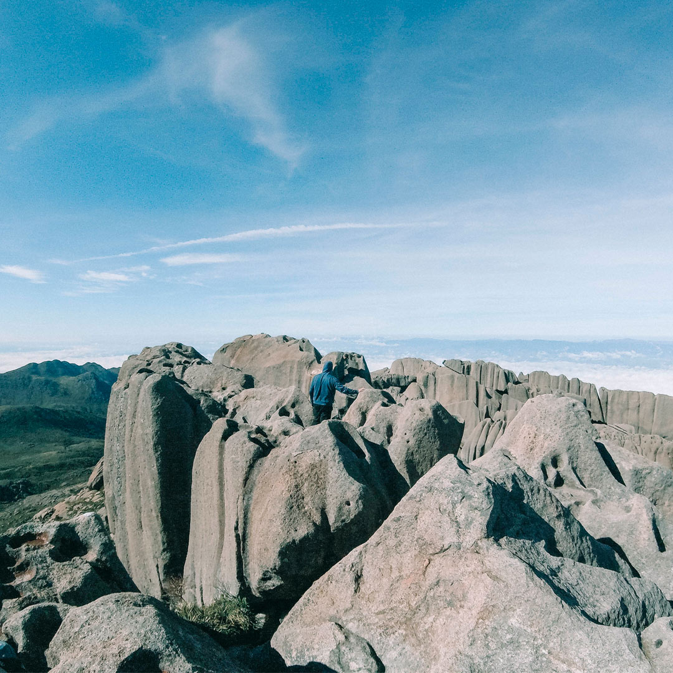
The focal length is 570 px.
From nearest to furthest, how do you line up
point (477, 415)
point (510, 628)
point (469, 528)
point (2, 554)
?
point (510, 628) → point (469, 528) → point (2, 554) → point (477, 415)

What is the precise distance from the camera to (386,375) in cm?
2956

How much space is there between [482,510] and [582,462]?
3493 mm

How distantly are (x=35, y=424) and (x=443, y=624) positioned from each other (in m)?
60.1

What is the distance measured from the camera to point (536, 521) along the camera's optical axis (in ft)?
20.7

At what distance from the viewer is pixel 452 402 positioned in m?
27.1

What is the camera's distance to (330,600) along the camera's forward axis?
6.02 meters

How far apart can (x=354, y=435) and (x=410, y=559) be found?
3533 mm

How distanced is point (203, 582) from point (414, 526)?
15.9ft

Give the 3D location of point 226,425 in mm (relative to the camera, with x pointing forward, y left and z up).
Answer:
(9547, 1830, -1488)

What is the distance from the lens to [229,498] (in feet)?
28.5

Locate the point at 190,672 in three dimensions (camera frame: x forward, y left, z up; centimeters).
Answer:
(416, 106, -244)

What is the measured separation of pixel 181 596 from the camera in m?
10.8

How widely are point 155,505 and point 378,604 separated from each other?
771 centimetres

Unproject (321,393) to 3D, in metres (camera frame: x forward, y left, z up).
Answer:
(13.62, 0.35, -1.35)

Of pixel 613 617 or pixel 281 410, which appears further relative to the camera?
pixel 281 410

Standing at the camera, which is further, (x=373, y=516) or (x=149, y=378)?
(x=149, y=378)

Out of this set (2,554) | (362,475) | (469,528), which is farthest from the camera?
(362,475)

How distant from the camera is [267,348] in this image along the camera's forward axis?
26.0 meters

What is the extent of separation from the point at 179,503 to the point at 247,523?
14.9 ft

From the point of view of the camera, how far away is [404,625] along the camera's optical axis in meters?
5.37

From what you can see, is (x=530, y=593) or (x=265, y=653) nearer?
(x=530, y=593)

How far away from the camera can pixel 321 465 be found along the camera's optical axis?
779 centimetres
